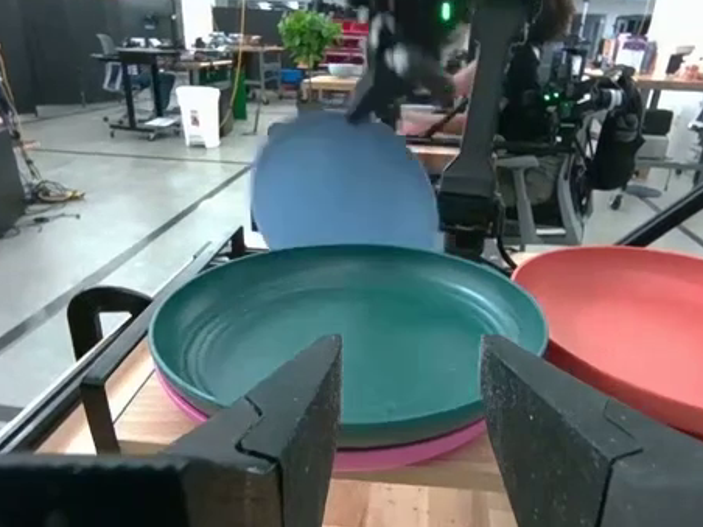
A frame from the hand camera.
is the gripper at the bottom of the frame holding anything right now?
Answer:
No, its jaws are open with nothing held between them.
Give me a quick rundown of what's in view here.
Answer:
Colorful plates sit on a wooden surface in front of the gripper, with a green one stacked on a pink one and a red one to the right. Behind them a blue plate is held up by a dark robot arm. The background is a workshop-like room with desks, a potted plant and a white bin on a grey floor.
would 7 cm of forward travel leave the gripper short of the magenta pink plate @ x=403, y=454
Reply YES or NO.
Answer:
NO
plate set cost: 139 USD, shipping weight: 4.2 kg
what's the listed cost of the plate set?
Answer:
139 USD
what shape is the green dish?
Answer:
Round and shallow
